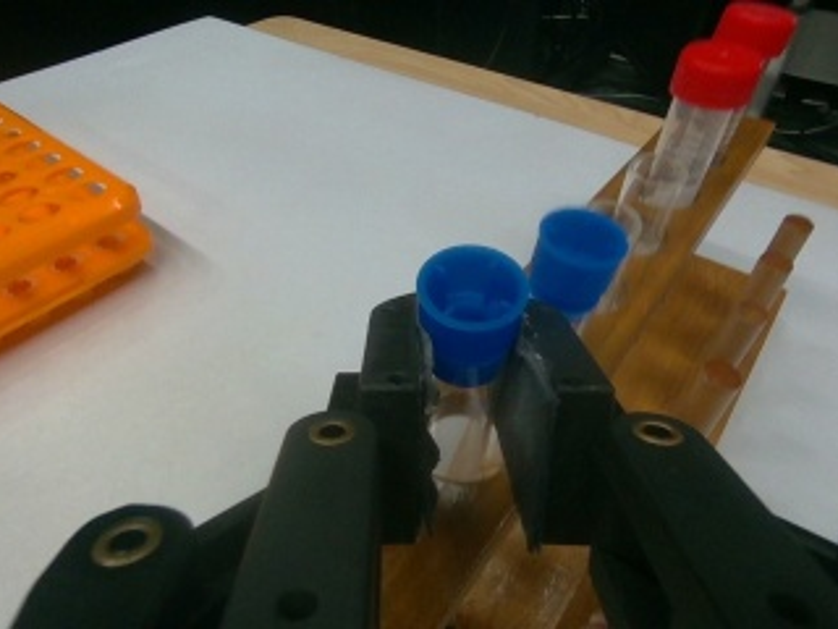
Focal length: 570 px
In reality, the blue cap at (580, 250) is 0.012 m wide.
